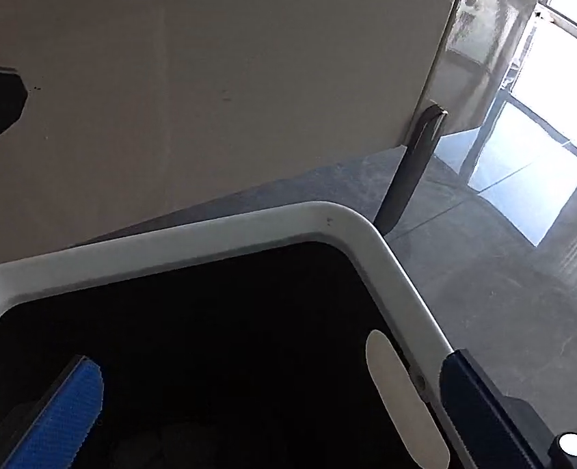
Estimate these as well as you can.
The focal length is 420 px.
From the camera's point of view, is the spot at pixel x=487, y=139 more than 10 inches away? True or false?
true
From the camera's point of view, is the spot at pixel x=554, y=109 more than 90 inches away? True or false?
false
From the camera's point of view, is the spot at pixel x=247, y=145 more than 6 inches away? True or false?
true
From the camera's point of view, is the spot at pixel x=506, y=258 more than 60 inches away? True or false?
false
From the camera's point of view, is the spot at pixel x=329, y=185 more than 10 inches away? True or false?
true
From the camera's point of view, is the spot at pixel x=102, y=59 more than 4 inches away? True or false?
true
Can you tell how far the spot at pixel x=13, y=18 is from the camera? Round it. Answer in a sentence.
The distance between the camera and the spot at pixel x=13, y=18 comes out to 6 inches.
